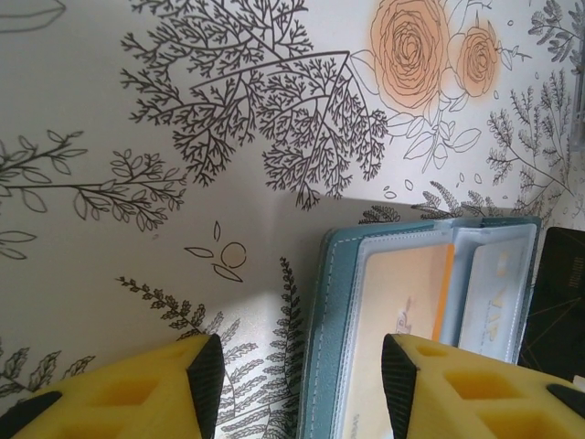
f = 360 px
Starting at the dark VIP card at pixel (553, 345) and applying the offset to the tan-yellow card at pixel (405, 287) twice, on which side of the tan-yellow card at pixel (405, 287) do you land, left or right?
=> left
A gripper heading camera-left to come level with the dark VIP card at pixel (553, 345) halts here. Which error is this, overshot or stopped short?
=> overshot
